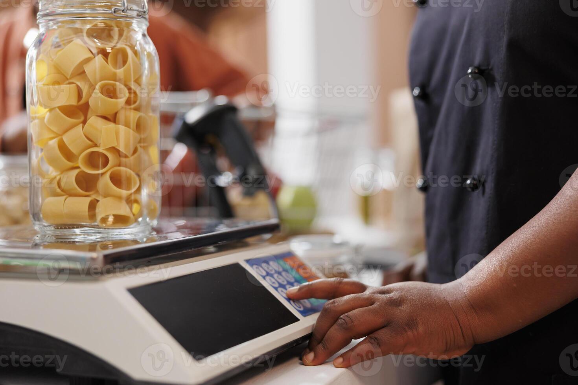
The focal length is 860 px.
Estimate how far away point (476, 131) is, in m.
0.74
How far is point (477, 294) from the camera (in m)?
0.62
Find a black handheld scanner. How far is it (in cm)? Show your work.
Location: (235, 147)
Endpoints: (198, 105), (275, 215)
Size in the image = √((275 − 198)² + (215 − 105)²) = 134 px
Physical size ≈ 15.6 cm
Distance = focal length × physical size ÷ size in the image = 860 × 15.6 ÷ 134 = 100.1 cm
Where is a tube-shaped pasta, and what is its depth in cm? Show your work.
Location: (118, 182)
Endpoints: (96, 186), (138, 179)
Size in the image = √((138 − 96)² + (186 − 179)²) = 43 px
Physical size ≈ 3.1 cm
Distance = focal length × physical size ÷ size in the image = 860 × 3.1 ÷ 43 = 62.0 cm
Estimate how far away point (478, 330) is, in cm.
62.4
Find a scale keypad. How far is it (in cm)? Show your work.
Location: (287, 278)
Endpoints: (262, 255), (321, 308)
Size in the image = √((321 − 262)² + (308 − 255)²) = 79 px
Physical size ≈ 6.1 cm
Distance = focal length × physical size ÷ size in the image = 860 × 6.1 ÷ 79 = 66.4 cm
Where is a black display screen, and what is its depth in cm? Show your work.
Location: (214, 309)
Endpoints: (129, 292), (298, 319)
Size in the image = √((298 − 129)² + (319 − 292)²) = 171 px
Physical size ≈ 11.3 cm
Distance = focal length × physical size ÷ size in the image = 860 × 11.3 ÷ 171 = 56.8 cm
